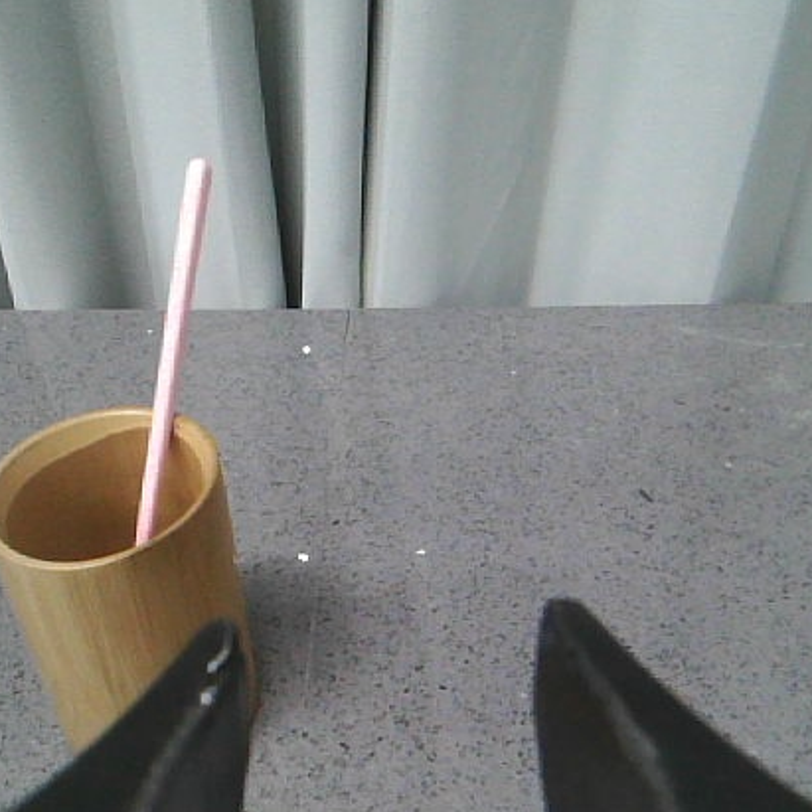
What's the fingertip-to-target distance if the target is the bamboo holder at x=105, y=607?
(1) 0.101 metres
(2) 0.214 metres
(2) 0.214 metres

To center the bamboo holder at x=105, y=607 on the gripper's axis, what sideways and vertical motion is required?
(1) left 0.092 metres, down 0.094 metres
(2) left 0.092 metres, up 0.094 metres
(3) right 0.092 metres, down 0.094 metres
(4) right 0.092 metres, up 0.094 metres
(1) left 0.092 metres, down 0.094 metres

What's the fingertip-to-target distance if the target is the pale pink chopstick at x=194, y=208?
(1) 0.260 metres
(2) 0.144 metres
(1) 0.260 metres

